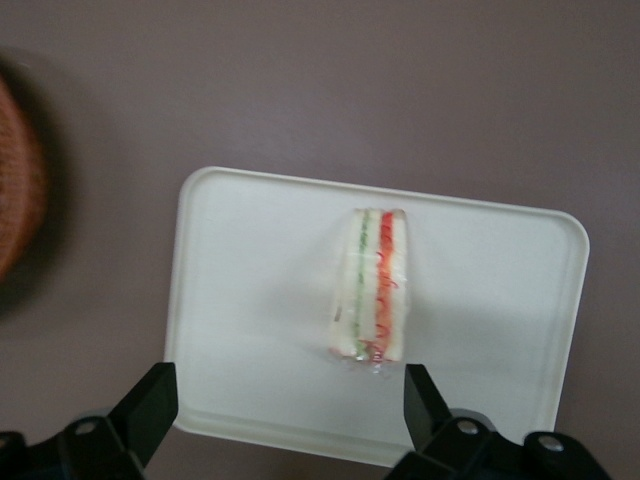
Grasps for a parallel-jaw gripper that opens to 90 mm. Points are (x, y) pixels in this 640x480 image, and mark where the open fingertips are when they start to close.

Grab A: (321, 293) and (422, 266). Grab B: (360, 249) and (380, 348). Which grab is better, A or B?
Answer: A

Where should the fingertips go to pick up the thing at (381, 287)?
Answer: [[320, 294], [421, 303]]

